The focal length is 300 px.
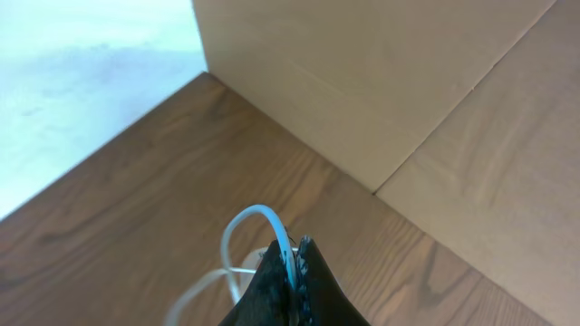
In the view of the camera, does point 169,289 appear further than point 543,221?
Yes

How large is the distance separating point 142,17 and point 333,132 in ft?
1.058

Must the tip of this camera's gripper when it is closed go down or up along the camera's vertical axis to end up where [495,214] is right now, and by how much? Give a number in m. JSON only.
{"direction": "down", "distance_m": 0.028}

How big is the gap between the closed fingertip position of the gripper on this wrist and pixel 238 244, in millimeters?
373

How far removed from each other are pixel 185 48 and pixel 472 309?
62.4cm

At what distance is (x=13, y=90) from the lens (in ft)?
1.118

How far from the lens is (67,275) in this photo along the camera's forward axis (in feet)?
1.346

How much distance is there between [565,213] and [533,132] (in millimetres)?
104

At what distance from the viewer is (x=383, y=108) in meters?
0.349

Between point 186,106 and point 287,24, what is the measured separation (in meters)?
0.285

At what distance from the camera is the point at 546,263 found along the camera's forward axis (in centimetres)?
35.4

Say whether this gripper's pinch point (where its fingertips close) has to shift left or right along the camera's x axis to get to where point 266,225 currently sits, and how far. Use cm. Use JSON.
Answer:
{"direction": "left", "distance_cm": 3.2}

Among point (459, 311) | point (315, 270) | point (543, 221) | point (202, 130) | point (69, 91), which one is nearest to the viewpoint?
point (315, 270)

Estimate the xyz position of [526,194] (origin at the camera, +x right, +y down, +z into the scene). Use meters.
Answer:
(0.248, 0.034, 0.302)

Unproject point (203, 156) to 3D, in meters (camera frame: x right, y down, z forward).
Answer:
(-0.146, -0.010, 0.512)

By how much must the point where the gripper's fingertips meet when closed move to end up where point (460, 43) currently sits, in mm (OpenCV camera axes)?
(143, -132, 145)

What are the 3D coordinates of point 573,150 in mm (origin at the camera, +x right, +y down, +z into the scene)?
(237, -9, 242)

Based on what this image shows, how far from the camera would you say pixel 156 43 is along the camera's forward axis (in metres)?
0.461

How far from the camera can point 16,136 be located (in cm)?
37.5

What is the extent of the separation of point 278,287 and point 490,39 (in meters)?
0.255

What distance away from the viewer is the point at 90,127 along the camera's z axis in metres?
0.455

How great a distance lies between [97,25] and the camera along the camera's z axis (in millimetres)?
373

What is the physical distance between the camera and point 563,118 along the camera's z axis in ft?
0.755

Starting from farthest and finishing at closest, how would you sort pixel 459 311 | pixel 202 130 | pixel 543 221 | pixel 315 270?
pixel 202 130, pixel 459 311, pixel 543 221, pixel 315 270

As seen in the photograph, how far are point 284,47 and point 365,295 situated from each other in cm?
37.0

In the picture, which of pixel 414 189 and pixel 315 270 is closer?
pixel 315 270

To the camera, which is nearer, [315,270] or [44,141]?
[315,270]
